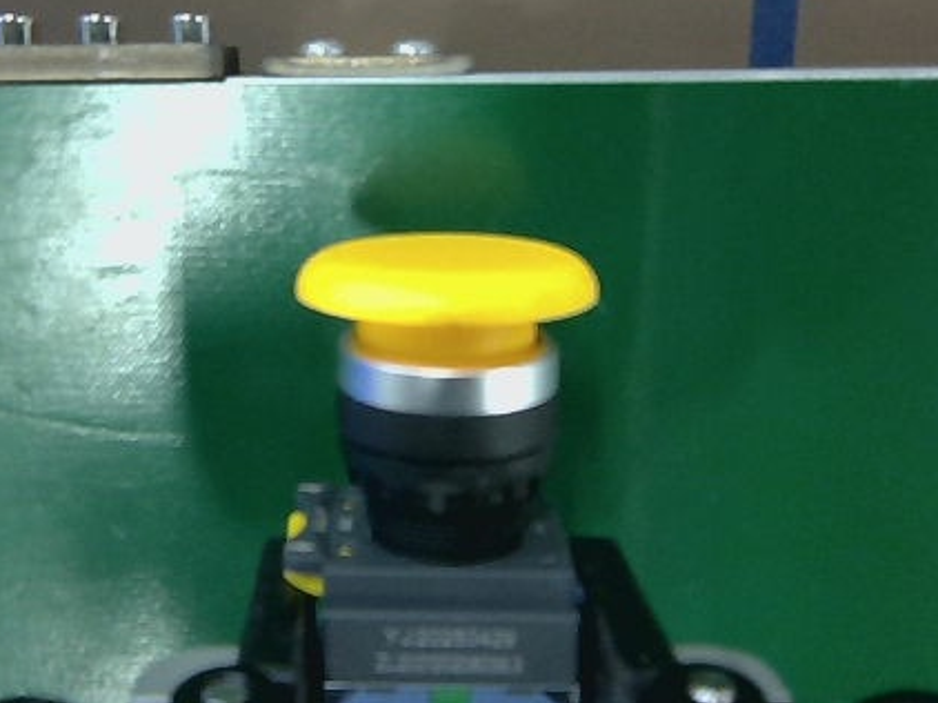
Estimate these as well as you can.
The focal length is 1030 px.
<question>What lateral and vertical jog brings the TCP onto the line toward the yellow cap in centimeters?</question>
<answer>1 cm left; 5 cm up</answer>
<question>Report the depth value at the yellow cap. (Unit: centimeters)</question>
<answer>approx. 14 cm</answer>
